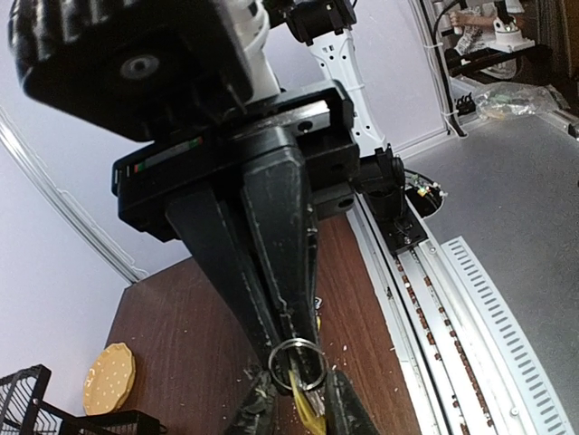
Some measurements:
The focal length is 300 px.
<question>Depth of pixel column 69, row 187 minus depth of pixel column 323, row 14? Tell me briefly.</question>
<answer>33 centimeters, approximately.</answer>
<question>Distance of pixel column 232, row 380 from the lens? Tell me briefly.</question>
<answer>I'd estimate 44 centimeters.</answer>
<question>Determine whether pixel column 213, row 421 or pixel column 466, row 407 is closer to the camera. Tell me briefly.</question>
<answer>Pixel column 466, row 407 is closer.</answer>
